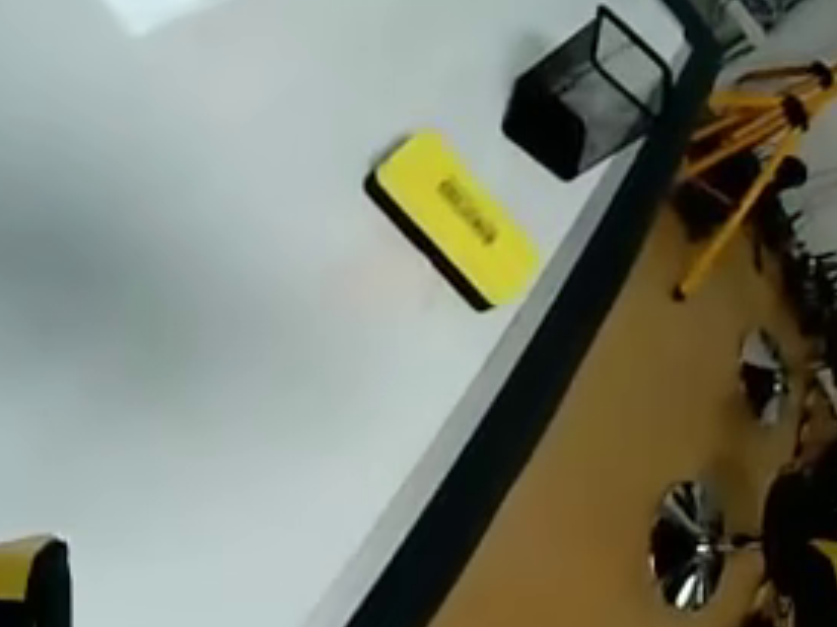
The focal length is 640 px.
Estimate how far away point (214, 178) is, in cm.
32.0
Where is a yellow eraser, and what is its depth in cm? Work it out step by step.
Location: (427, 193)
Opposite edges: (392, 150), (516, 293)
Apparent size = √((516 - 392)² + (293 - 150)²) = 189 px
Actual size ≈ 11.0 cm
Depth = focal length × actual size / apparent size = 640 × 11.0 / 189 = 37.2 cm
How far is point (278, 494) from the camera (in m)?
0.283
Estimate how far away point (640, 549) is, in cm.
147.9
